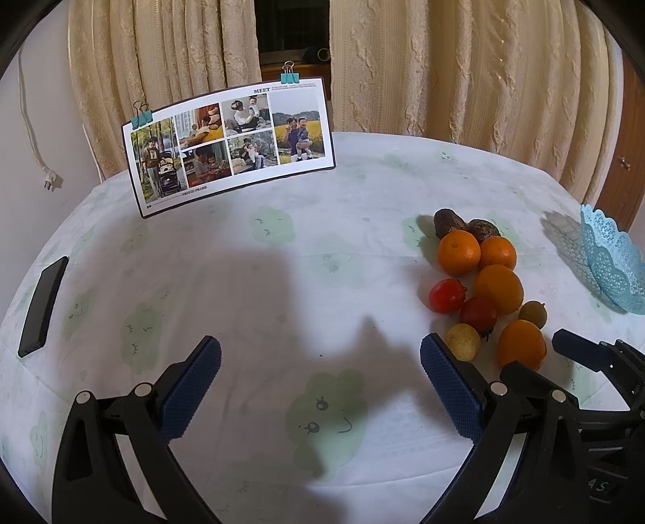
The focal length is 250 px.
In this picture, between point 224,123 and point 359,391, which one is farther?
point 224,123

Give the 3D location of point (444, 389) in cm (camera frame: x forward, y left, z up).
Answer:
(8.4, -5.2, -5.1)

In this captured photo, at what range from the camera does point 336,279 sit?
0.650ft

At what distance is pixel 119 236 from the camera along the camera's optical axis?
0.850 feet

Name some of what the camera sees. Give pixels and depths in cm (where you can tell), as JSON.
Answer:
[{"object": "photo board", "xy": [230, 145], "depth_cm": 29.0}, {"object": "black phone-like slab", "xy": [42, 306]}]

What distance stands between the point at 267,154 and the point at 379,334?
0.275 meters

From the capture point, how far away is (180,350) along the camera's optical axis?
0.502 ft

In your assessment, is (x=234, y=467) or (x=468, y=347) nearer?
(x=234, y=467)

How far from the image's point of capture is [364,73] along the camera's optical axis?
1.630 ft

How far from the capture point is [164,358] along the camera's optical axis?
148mm

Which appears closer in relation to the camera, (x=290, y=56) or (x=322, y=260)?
(x=322, y=260)

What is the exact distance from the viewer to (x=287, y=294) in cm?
18.8

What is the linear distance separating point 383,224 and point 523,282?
0.162 metres

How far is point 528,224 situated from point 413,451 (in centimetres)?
32.7

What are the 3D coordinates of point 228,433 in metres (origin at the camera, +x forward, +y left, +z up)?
(0.115, 0.054, -0.099)

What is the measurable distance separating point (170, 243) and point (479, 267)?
12.37 inches

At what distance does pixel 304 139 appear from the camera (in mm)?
319

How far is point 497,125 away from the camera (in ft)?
1.618
